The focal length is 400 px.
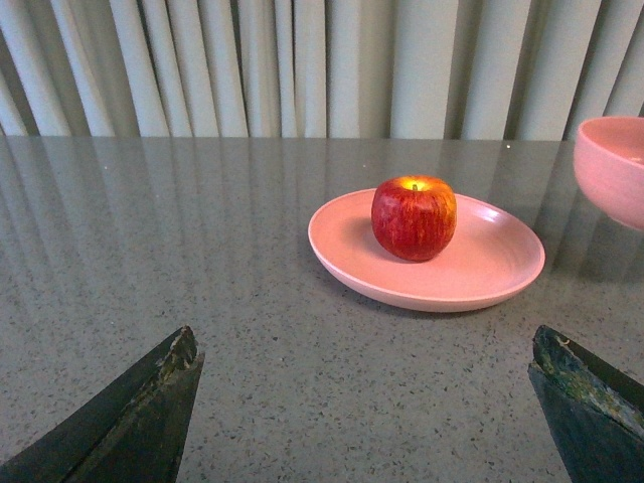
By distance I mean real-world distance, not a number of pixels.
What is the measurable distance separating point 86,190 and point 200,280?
10.79 inches

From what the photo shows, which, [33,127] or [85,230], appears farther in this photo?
[33,127]

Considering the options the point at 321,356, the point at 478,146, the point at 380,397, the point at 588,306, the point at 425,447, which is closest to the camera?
the point at 425,447

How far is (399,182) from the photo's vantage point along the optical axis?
0.34 meters

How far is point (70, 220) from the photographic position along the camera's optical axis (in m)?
0.42

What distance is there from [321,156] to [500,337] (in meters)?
0.42

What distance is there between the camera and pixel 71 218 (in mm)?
424

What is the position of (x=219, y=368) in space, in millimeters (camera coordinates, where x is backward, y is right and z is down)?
(-245, -62, 74)

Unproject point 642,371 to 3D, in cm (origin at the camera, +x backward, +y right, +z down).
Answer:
(-24.8, 20.0, 7.7)

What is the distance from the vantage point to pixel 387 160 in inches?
23.95

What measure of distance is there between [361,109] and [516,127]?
0.29 m

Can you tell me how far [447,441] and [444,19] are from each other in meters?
0.62

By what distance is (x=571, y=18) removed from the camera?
60.2 centimetres

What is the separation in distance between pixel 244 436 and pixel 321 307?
0.374 feet

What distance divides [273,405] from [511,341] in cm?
16.4

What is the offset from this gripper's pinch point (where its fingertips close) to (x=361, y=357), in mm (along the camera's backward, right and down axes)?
(-152, 16, 48)

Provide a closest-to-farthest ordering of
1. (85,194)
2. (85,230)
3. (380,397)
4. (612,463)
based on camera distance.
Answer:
(612,463), (380,397), (85,230), (85,194)

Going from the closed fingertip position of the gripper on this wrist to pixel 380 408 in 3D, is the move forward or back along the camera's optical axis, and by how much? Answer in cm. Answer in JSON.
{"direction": "forward", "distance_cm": 12.0}

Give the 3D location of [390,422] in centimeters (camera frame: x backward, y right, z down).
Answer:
(-21.4, 3.7, 9.3)

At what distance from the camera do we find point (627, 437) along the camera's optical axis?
0.233 ft

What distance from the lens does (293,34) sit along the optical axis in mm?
620

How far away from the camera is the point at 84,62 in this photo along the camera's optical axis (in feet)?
2.04

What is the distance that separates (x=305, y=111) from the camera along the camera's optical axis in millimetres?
692

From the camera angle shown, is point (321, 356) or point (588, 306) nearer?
point (321, 356)

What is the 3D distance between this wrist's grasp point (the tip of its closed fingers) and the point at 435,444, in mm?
137

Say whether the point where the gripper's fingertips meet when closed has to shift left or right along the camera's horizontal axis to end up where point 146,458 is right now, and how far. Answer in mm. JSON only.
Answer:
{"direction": "left", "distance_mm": 42}

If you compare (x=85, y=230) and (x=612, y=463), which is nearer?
(x=612, y=463)
